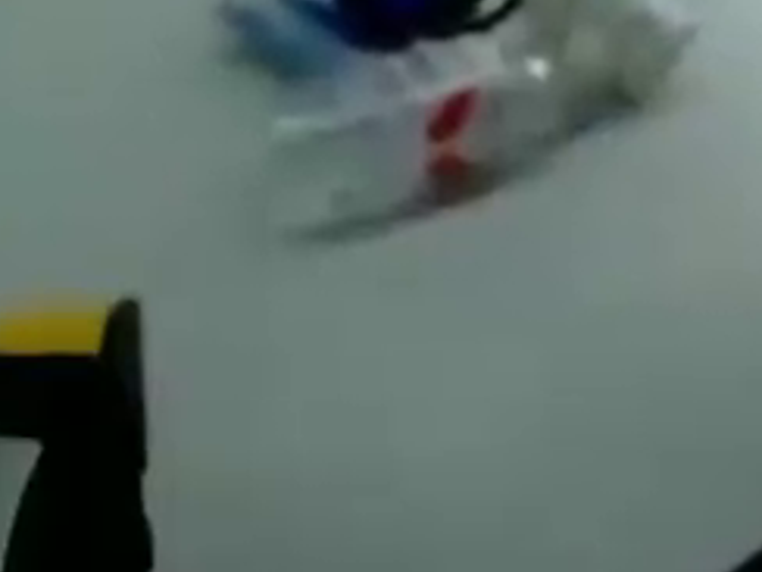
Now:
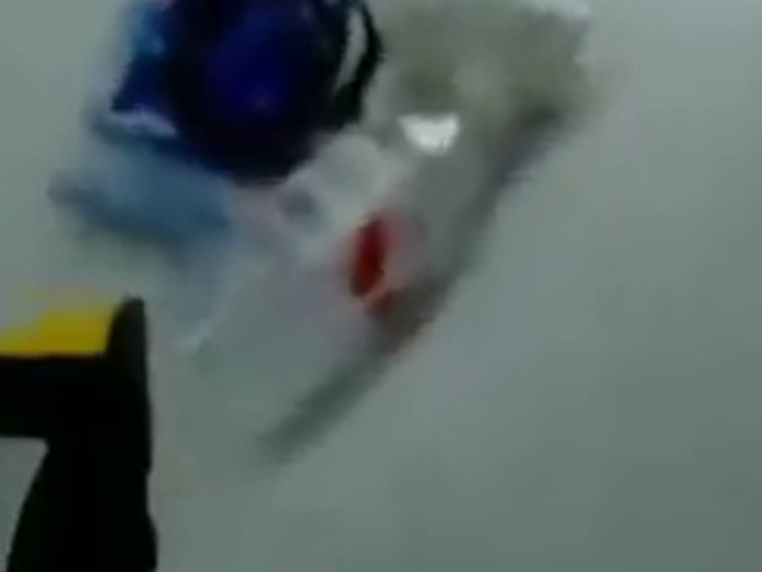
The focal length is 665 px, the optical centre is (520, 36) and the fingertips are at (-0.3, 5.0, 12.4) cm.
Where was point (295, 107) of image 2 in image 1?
[435, 14]
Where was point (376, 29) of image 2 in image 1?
out of view
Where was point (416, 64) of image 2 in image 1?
[543, 22]
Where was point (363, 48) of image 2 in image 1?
out of view
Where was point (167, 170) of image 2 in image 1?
[317, 26]
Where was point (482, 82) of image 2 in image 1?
[586, 51]
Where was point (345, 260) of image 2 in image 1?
[436, 107]
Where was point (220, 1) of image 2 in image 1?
out of view
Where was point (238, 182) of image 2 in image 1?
[369, 48]
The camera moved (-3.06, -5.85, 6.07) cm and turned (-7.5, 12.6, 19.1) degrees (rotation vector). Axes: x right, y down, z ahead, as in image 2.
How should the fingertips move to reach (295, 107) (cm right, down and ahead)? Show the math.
In image 1: (435, 14)
Lens distortion: small
Without the rotation = (435, 14) rotated by (7.5, -12.6, -19.1) degrees = (263, -20)
Disparity in y = -20 - 107 = -127 px
Pixels from centre = -20 - 36 = -56 px
Depth = (focal length · move down - pixels from centre · move ahead) / disparity = (665 · (-5.85) - (-56) · 6.07) / (-127) = (-3890.25 - (-339.92)) / (-127) = -3550.33 / (-127) = 28.0 cm
Right of the camera ≈ -9.9 cm
Down from the camera ≈ 3.1 cm
From the fingertips = (right, down, depth) - fingertips = (-9.9, 3.1, 28.0) - (-0.3, 5.0, 12.4) = (-9.6, -1.9, 15.6) cm
Would the fingertips close on that exact spot? no
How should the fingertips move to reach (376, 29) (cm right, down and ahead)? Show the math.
In image 1: out of view, so can't triangulate
Depth by eye ≈ 28.2 cm
Right of the camera = (x - centre x) · depth / focal length = (376 - 520) · 28.2 / 665 = -6.1 cm
Down from the camera = (y - centre y) · depth / focal length = (29 - 36) · 28.2 / 665 = -0.3 cm
From the fingertips = (right, down, depth) - fingertips = (-6.1, -0.3, 28.2) - (-0.3, 5.0, 12.4) = (-5.8, -5.3, 15.8) cm
Would the fingertips close on that exact spot? no
